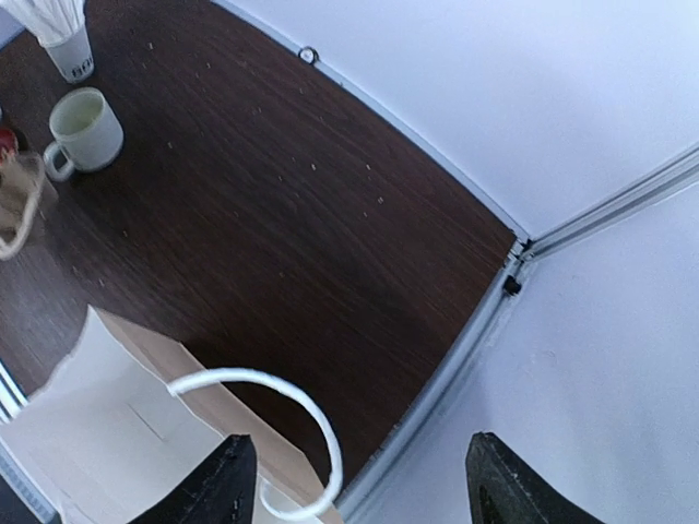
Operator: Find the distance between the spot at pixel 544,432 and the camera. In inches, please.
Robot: The spot at pixel 544,432 sits about 12.1 in away.
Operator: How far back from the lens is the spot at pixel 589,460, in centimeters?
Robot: About 23.4 cm from the camera.
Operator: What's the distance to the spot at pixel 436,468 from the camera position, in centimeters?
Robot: Depth: 40.6 cm.
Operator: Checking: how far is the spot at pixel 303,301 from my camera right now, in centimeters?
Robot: The depth is 48.0 cm.
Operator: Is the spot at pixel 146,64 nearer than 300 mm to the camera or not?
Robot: no
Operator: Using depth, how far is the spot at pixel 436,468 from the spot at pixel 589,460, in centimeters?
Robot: About 21.7 cm.
